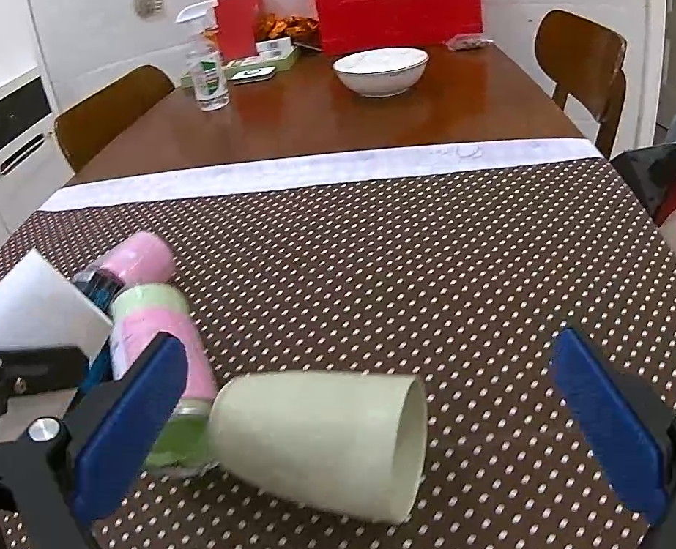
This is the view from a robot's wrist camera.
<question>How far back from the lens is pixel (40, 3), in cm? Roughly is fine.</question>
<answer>114 centimetres.</answer>
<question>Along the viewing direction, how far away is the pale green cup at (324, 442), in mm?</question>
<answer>201 millimetres.</answer>
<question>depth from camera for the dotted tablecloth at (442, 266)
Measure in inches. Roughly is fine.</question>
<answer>15 inches.</answer>
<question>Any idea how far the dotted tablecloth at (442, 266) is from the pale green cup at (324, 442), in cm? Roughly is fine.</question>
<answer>22 centimetres.</answer>
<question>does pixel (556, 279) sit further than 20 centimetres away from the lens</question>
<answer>Yes.</answer>
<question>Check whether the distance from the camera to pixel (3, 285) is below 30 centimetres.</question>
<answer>Yes.</answer>
